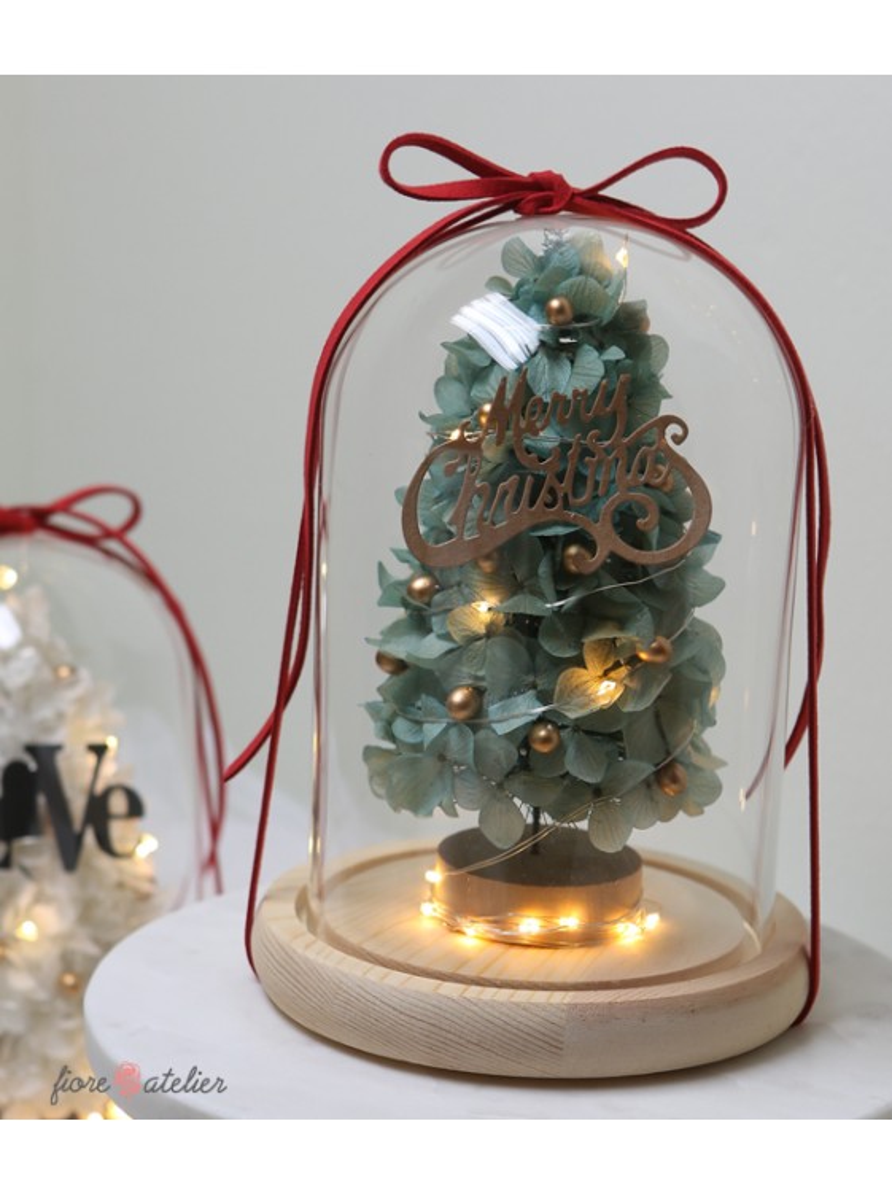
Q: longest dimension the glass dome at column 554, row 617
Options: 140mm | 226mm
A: 226mm
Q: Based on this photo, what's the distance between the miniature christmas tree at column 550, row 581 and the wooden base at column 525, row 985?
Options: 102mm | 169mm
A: 102mm
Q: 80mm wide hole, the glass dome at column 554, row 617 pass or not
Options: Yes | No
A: No
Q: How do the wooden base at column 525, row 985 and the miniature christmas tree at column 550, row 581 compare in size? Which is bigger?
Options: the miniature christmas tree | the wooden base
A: the miniature christmas tree
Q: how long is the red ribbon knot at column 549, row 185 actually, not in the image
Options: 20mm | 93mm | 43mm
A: 93mm
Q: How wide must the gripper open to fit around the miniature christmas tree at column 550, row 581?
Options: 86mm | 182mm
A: 86mm
